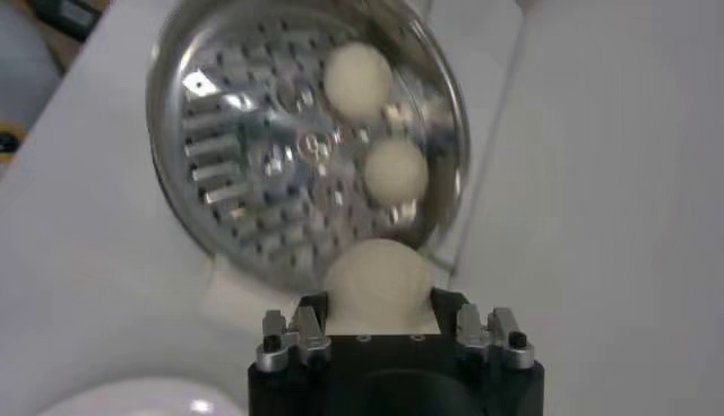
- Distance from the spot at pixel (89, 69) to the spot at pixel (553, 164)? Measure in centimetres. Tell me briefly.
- roughly 64 cm
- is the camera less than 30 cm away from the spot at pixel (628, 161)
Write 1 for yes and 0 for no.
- 0
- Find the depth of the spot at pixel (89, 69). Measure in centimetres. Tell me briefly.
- Looks like 44 cm.
